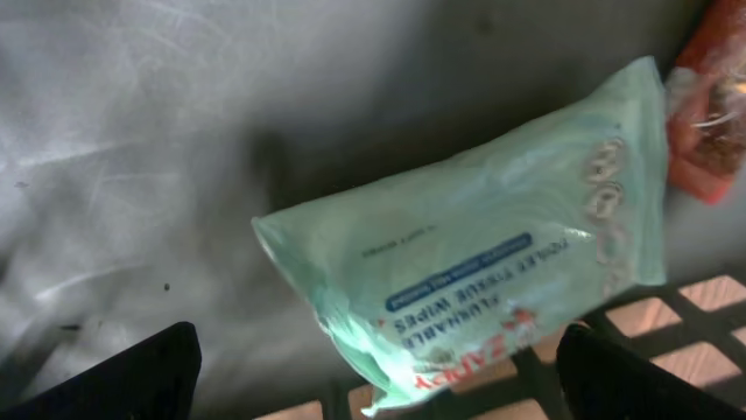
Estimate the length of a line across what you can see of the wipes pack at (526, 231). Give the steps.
Physical span ≈ 12.1 cm
Edges: (317, 318), (667, 173)
Apparent span = √((667 - 317)² + (318 - 173)²) = 379 px
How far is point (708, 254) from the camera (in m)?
0.159
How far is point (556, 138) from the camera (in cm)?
10.8
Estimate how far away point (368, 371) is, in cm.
11.5
